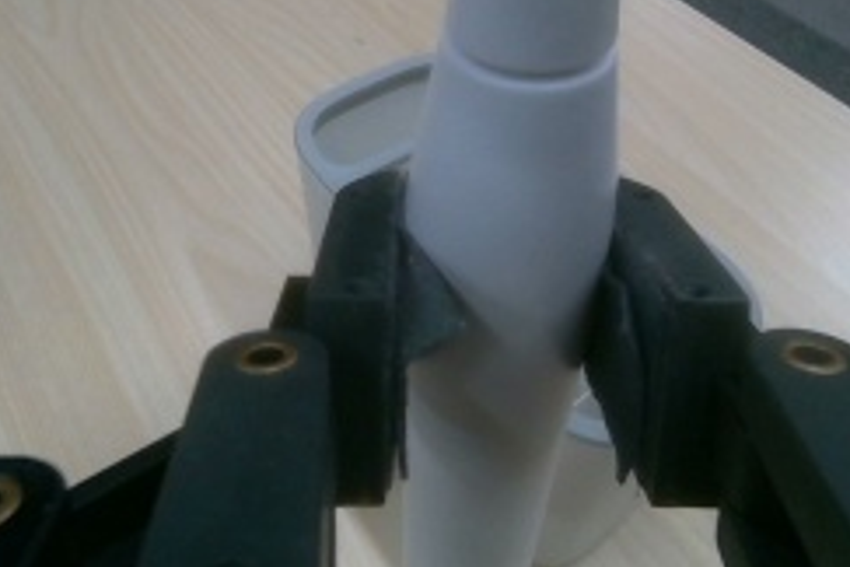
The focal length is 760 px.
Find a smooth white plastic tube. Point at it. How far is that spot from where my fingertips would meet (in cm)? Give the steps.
Where the fingertips would meet: at (481, 240), depth ≈ 11.2 cm
Smooth white plastic tube: at (512, 176), depth ≈ 8.1 cm
Ahead = object depth - fingertip depth = 8.1 - 11.2 = -3.1 cm
Right of the fingertips ≈ 0.1 cm
Down from the fingertips ≈ -0.9 cm
Total distance = √(ahead² + right² + down²) = √((-3.1)² + 0.1² + (-0.9)²) = 3.2 cm
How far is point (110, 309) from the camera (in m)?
0.331
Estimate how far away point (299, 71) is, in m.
0.440
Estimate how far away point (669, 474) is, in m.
0.078
